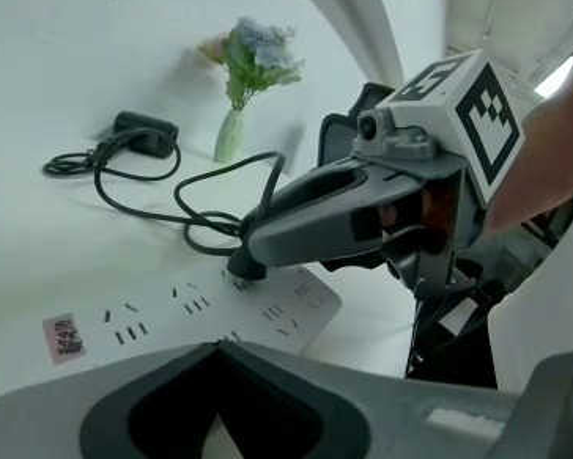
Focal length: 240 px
Input: Tell me if the spot at pixel x=399, y=62 is nearer to the camera than 62cm.
Output: no
Input: Given the spot at pixel x=134, y=140 and the spot at pixel x=392, y=195, return the one farther from the camera.
Output: the spot at pixel x=134, y=140
Input: Please report the distance between the lens and the spot at pixel x=356, y=128. (Unit: cm)
Output: 95cm
